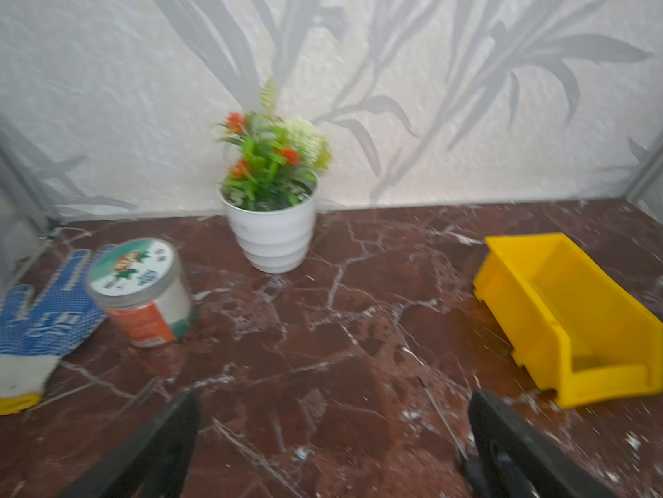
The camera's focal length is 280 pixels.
Q1. Need depth of point [233, 268] from the camera. Give it in cm.
A1. Approximately 41 centimetres

Q2. Find the depth of point [202, 380]. Give it in cm.
A2. Approximately 30 centimetres

Q3. Which of point [620, 254] and point [656, 428] is at the front, depth-wise?
A3. Point [656, 428]

Q4. I want the one farther from the camera, point [110, 379] or point [346, 134].
A4. Point [346, 134]

